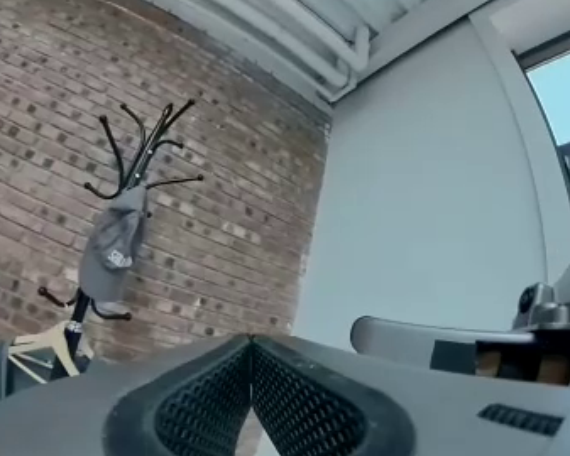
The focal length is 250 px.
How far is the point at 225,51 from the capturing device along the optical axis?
1.30m

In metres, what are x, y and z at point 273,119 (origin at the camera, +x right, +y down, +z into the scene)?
(-0.060, -0.647, 1.435)

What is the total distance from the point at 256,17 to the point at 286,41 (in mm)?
210

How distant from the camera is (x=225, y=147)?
3.965ft

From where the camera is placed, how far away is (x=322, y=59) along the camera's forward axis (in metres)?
1.31

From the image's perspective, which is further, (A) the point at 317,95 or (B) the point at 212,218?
(A) the point at 317,95

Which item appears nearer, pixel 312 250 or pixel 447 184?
pixel 447 184

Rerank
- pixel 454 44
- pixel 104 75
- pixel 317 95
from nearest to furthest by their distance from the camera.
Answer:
pixel 104 75, pixel 454 44, pixel 317 95

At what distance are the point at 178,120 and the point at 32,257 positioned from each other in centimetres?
85.0

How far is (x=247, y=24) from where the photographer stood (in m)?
1.21

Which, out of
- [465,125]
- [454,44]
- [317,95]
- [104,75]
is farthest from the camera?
[317,95]

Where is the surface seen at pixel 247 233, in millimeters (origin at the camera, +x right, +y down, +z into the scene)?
(-178, 30, 1219)

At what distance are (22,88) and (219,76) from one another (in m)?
0.98

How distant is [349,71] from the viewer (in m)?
1.44

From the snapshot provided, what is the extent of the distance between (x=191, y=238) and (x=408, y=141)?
116.0 cm

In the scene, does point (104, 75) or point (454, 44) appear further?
point (454, 44)

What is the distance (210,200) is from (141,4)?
4.030ft

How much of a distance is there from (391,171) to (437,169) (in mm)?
239

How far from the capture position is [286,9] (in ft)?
3.38

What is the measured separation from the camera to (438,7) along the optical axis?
1084mm

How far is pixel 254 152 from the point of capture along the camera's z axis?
1.31 meters

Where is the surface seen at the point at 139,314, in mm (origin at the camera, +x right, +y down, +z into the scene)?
(-553, 348, 869)

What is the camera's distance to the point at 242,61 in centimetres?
136.8
